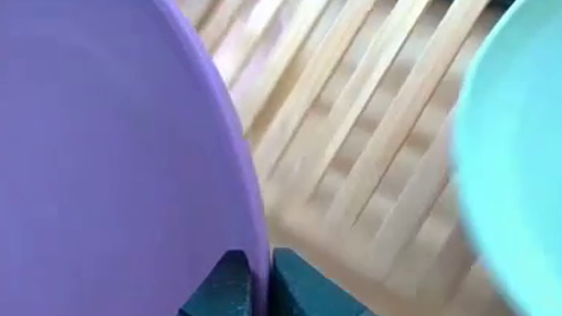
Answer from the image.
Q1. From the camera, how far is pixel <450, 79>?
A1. Roughly 261 millimeters.

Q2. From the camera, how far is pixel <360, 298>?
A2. Roughly 235 millimeters.

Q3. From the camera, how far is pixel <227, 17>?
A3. Roughly 325 millimeters.

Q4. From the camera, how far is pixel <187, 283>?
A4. Roughly 123 millimeters.

